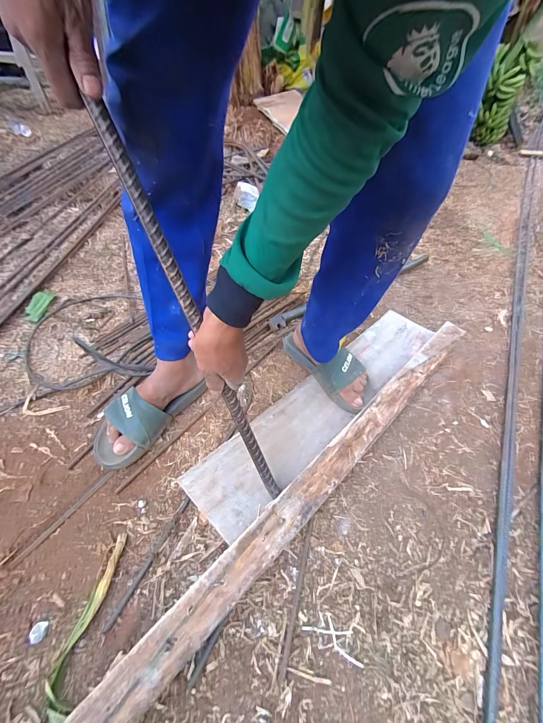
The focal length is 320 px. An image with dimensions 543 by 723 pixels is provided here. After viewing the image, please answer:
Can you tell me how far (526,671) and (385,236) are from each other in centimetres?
61.5

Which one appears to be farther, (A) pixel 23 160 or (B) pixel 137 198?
(A) pixel 23 160

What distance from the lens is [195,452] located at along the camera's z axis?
61.8 cm

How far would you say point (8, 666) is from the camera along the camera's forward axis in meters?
0.412

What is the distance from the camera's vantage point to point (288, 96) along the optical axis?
1903 millimetres

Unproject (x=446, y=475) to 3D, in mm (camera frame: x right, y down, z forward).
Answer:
(345, 226, 629)

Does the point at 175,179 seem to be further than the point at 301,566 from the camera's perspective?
No

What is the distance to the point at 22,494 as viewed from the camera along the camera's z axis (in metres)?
0.540

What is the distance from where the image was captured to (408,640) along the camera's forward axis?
1.496 feet

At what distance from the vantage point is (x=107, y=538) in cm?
50.8

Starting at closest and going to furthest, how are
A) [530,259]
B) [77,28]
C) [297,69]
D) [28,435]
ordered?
[77,28] → [28,435] → [530,259] → [297,69]

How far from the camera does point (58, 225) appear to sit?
1065 millimetres

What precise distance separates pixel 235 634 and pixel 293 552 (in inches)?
5.21

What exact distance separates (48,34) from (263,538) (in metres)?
0.590

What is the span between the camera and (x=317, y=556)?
0.515 metres

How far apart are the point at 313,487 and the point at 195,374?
1.038 ft

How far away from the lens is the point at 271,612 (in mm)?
465

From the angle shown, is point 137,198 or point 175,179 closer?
point 137,198

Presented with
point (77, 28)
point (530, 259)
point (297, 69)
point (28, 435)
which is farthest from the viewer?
point (297, 69)

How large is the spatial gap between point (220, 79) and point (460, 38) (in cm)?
28.6

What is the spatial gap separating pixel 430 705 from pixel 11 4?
84.3cm

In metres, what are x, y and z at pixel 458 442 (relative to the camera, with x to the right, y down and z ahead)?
(0.393, 0.170, 0.670)

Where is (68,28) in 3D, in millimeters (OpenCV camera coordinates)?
(-168, -276, 262)
